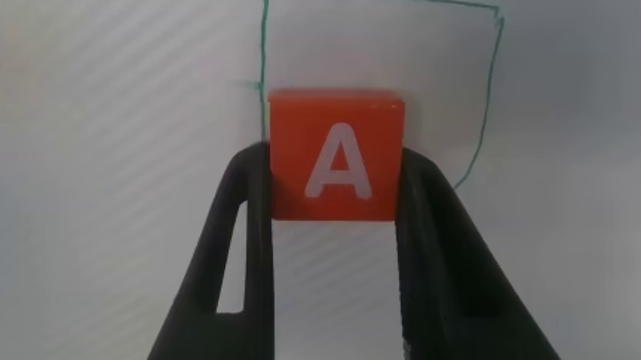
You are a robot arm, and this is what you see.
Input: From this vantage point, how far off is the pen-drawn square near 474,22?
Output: 11.7cm.
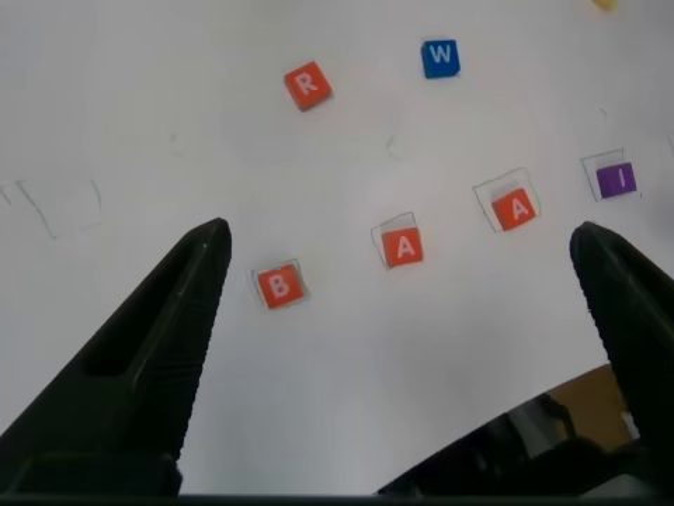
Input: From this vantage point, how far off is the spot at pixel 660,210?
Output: 45.2cm.
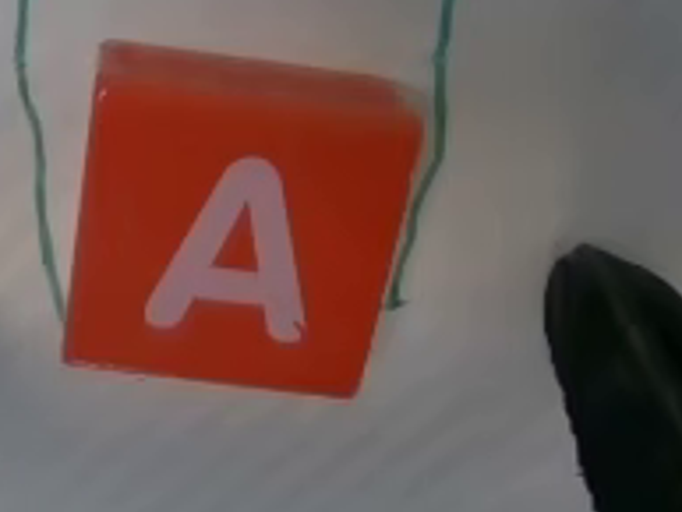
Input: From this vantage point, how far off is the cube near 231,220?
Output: 10.5cm.
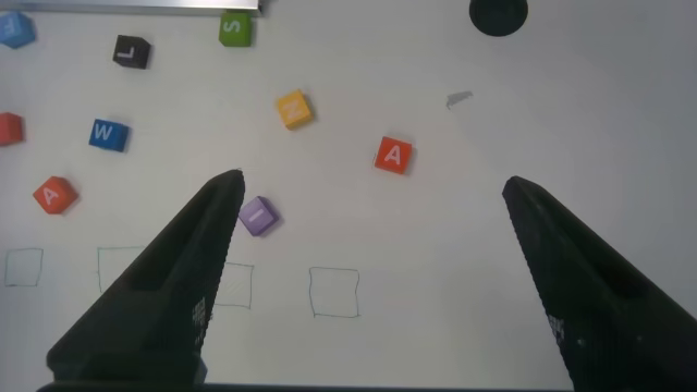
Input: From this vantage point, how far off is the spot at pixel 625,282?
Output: 7.7cm.
